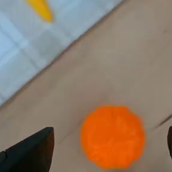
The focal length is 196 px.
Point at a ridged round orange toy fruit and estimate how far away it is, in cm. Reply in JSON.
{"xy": [113, 136], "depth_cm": 13.6}
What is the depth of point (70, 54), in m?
0.171
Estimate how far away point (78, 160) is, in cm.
16.6
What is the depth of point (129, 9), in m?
0.177
